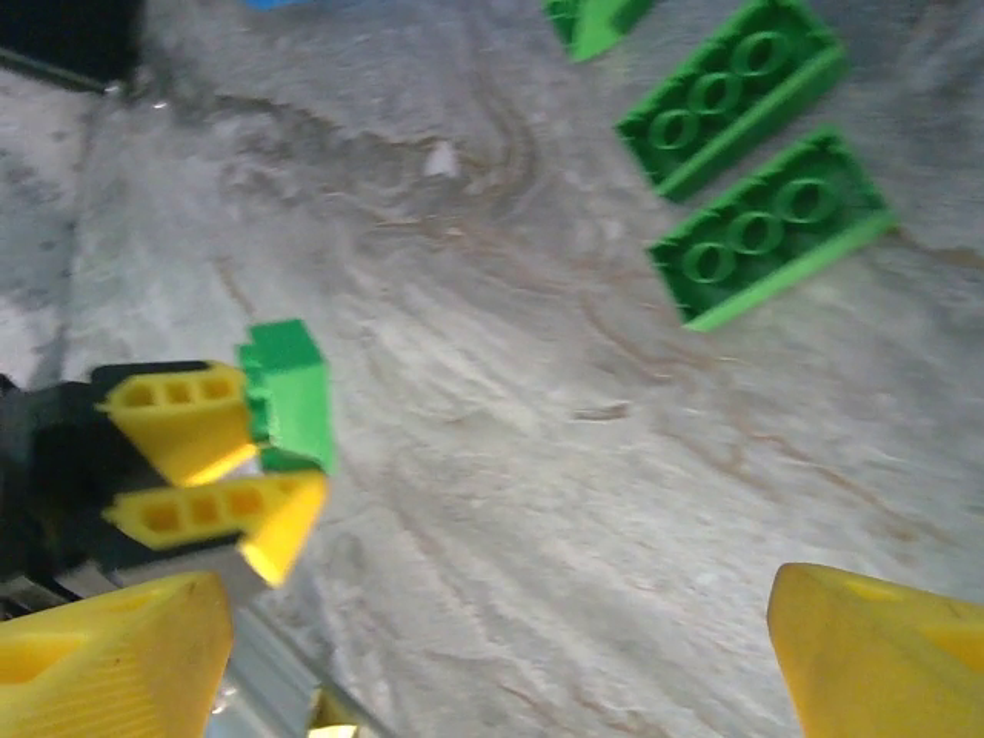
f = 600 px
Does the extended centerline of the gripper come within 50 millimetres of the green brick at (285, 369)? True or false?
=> false
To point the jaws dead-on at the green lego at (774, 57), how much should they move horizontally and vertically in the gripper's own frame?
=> right by 8.4 centimetres, then up by 8.1 centimetres
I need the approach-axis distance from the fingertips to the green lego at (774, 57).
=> about 13.4 centimetres
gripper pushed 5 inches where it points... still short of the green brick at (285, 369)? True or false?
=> false
